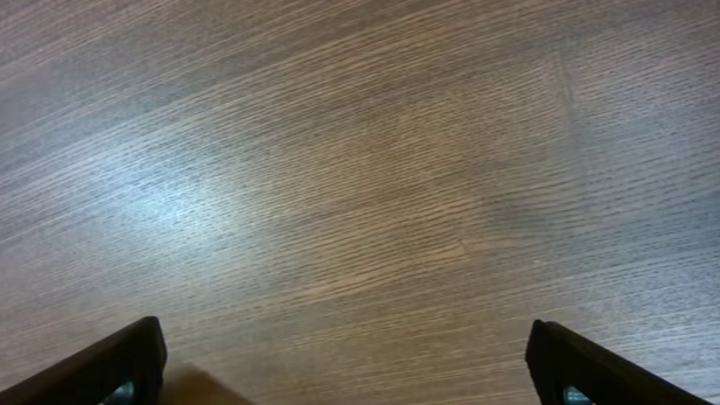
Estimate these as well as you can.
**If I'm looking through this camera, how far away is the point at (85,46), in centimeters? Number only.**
24.0

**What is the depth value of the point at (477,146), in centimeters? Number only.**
22.0

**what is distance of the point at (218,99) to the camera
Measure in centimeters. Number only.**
23.5

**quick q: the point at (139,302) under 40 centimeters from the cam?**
yes

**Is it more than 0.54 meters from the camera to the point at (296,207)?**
no

